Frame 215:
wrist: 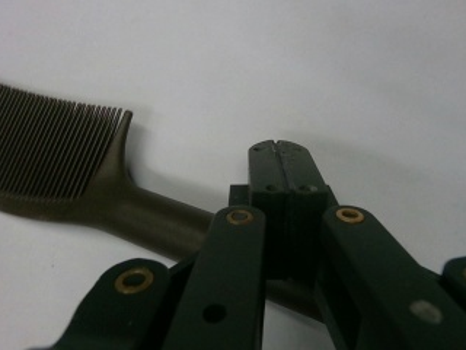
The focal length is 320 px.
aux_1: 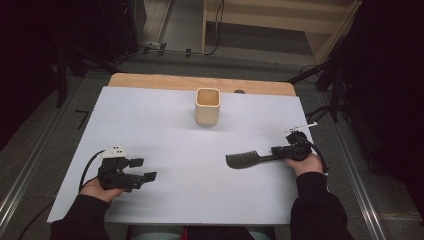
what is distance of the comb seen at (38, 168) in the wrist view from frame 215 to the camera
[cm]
Depth: 12.7 cm.

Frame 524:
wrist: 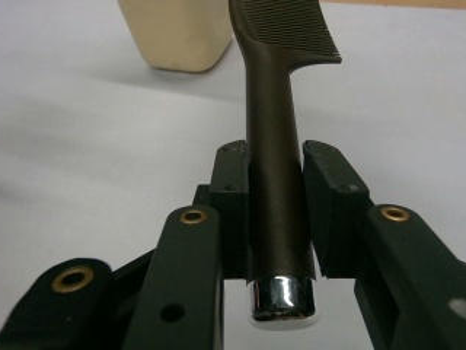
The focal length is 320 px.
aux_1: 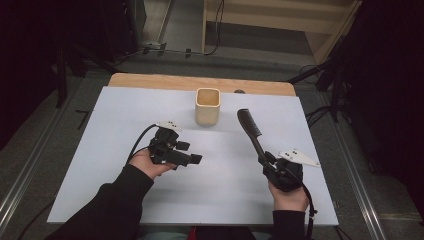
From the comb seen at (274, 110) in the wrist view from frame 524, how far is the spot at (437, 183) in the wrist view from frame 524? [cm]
It's about 16.2 cm.

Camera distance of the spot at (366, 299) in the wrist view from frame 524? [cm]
It's roughly 7.0 cm from the lens.

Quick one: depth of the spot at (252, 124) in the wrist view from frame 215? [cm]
11.8 cm or so.

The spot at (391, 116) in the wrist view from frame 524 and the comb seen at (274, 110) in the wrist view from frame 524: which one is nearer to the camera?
The comb seen at (274, 110) in the wrist view from frame 524 is closest.

